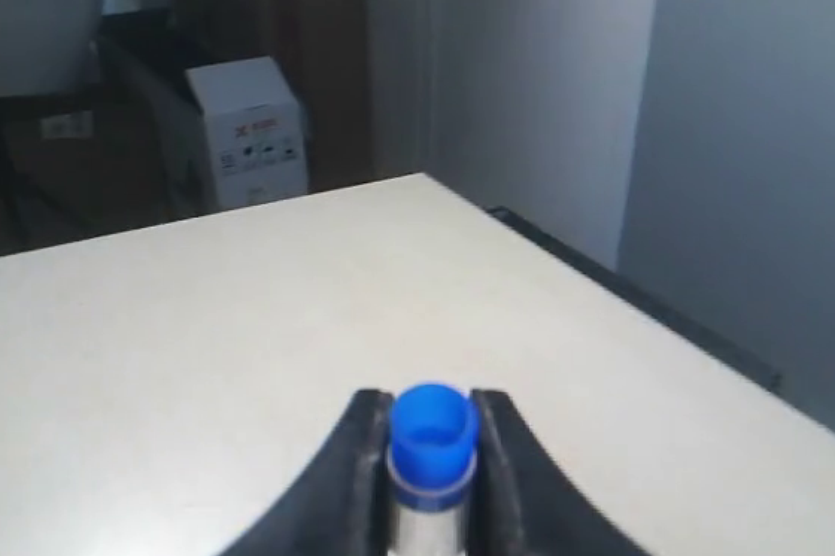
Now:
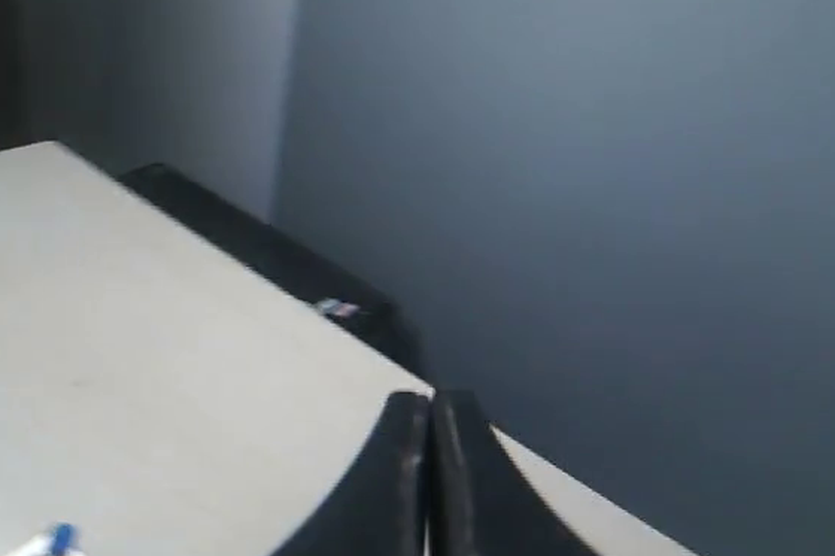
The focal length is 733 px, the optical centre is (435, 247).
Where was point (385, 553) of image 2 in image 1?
on the gripper
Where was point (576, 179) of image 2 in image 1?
out of view
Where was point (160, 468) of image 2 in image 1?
hidden
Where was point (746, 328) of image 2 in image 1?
out of view
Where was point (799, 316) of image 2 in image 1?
out of view
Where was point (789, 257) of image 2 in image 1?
out of view
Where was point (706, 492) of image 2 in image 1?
out of view
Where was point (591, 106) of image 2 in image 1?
out of view
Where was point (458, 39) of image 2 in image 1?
out of view
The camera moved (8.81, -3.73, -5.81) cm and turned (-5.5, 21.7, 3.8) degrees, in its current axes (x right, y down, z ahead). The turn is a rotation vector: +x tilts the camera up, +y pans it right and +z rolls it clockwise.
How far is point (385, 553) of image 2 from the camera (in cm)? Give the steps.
Match in image 1: it moves with the camera, so can't triangulate
Estimated depth ≈ 7.2 cm
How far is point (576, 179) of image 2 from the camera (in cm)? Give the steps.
Match in image 1: out of view, so can't triangulate
Estimated depth ≈ 81.5 cm
